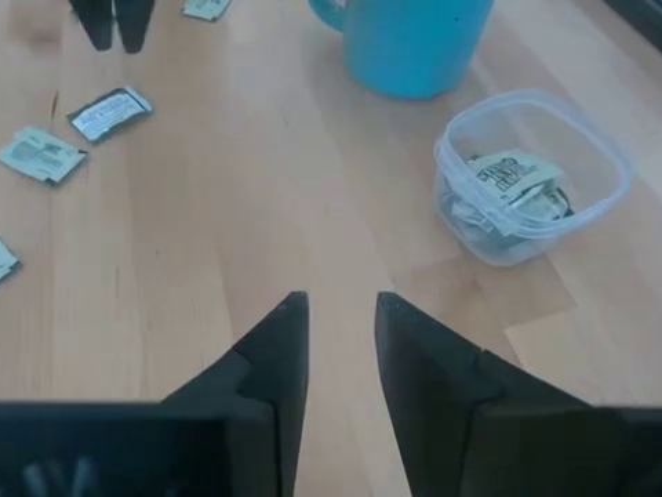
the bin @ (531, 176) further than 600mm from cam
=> Nope.
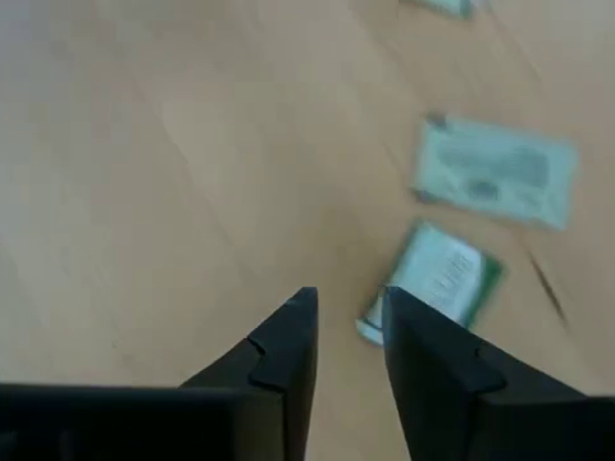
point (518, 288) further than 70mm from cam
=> Yep.
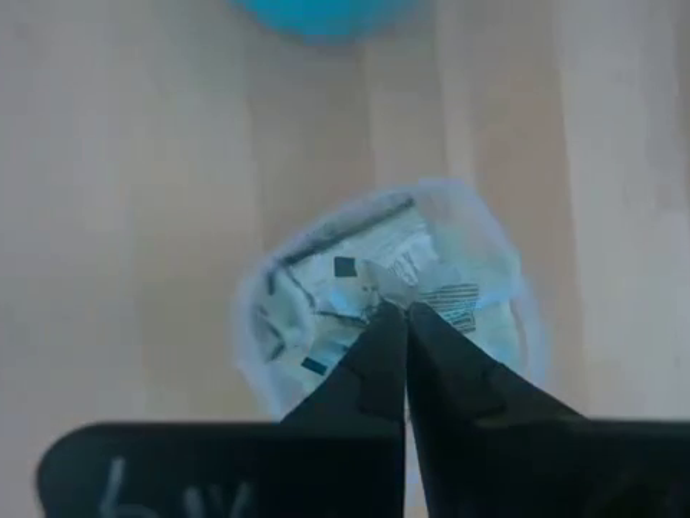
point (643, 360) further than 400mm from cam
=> Nope.
